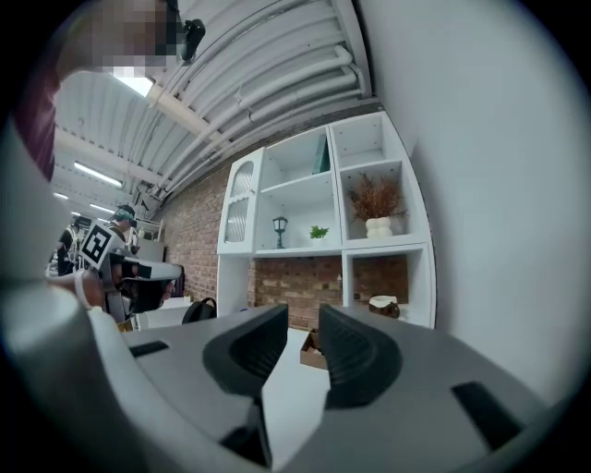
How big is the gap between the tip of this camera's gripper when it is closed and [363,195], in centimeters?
53.6

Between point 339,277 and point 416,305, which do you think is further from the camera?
point 339,277

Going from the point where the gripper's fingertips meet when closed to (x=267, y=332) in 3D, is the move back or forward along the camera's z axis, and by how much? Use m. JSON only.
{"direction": "back", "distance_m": 0.031}

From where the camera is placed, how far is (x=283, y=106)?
99.2 cm

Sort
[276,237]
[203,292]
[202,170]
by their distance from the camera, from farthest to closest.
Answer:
[202,170], [203,292], [276,237]

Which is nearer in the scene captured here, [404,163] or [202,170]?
[404,163]

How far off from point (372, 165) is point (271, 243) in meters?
0.627

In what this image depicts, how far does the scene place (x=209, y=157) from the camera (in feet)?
5.267

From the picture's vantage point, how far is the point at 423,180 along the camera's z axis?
60.5 centimetres

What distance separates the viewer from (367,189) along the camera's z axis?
1.628 ft

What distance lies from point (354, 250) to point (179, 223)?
2690 mm

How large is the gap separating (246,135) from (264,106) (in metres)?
0.415

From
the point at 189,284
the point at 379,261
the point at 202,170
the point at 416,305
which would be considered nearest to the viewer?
the point at 416,305

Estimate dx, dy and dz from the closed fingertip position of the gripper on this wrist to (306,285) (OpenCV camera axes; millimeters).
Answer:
(57, 258, 726)

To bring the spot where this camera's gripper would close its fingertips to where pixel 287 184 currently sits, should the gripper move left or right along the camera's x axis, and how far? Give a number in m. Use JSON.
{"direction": "left", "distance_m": 0.043}

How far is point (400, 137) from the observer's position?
752mm

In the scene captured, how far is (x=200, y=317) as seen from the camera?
769 mm

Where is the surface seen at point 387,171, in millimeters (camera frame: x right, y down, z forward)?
(378, -269, 501)

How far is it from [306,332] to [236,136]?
6.569 feet

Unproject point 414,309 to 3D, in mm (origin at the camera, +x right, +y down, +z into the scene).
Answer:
(471, 301, 428)

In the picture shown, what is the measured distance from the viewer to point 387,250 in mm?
408

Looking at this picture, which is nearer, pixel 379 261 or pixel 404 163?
pixel 404 163

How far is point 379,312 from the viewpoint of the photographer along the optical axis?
0.383m

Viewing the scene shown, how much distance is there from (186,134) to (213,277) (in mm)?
2167

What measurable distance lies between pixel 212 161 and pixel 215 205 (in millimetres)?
831

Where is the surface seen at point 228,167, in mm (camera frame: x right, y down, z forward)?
(-894, -866, 1584)

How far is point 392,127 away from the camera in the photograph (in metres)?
0.470
